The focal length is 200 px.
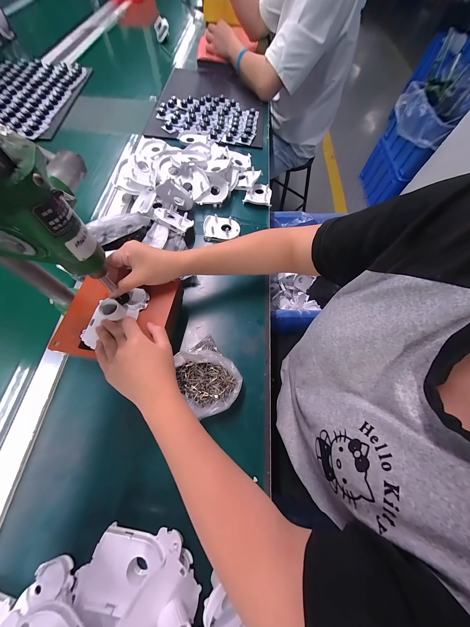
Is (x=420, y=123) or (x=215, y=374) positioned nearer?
(x=215, y=374)

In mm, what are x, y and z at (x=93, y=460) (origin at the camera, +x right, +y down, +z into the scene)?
(-208, 215, 300)

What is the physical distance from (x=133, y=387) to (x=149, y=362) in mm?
33

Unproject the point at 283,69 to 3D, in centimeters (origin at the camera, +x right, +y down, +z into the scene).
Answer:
(15.1, -76.2, 63.8)

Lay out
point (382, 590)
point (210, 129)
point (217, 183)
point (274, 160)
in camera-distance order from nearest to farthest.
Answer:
point (382, 590) < point (217, 183) < point (210, 129) < point (274, 160)

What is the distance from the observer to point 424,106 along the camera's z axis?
3.183ft

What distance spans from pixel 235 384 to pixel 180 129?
0.753 m

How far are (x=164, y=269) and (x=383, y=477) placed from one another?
13.24 inches

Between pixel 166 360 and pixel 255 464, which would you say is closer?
pixel 166 360

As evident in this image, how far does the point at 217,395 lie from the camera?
1.018 feet

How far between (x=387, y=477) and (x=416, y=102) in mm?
1638

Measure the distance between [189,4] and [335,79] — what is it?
1.150 m

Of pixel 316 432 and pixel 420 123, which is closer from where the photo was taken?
pixel 316 432

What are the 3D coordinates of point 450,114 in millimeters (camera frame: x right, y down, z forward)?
(1101, -1015, 1043)

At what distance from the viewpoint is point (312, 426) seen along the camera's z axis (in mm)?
270

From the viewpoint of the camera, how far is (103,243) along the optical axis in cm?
41.4

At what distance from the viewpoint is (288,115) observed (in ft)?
2.726

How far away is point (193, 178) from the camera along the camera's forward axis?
48.9 centimetres

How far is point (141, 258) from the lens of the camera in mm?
287

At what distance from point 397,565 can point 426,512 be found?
0.133ft

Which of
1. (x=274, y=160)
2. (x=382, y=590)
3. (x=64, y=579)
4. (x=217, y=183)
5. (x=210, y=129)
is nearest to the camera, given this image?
(x=382, y=590)

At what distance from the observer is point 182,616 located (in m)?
0.207

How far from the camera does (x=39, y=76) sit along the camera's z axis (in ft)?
2.206
